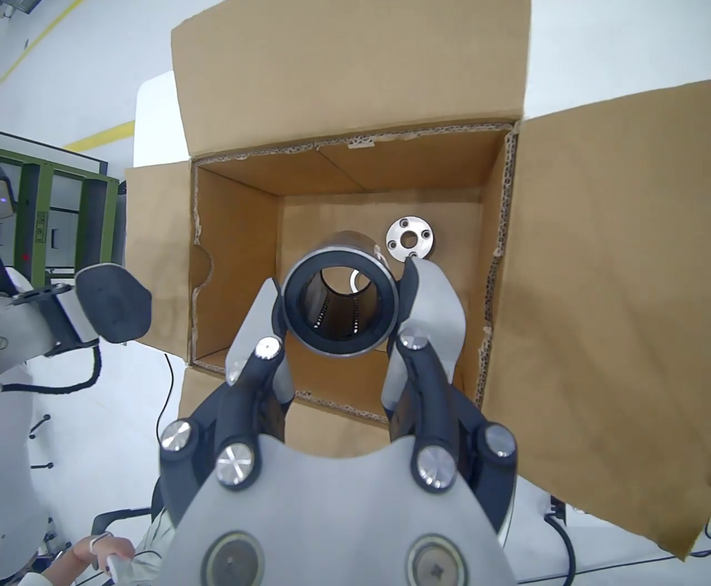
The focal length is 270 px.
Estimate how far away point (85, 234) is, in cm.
145.5
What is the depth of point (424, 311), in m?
0.08
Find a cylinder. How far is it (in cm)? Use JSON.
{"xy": [336, 320], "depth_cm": 13.2}
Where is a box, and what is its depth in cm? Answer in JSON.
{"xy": [324, 116], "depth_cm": 20.4}
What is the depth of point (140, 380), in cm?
159.0
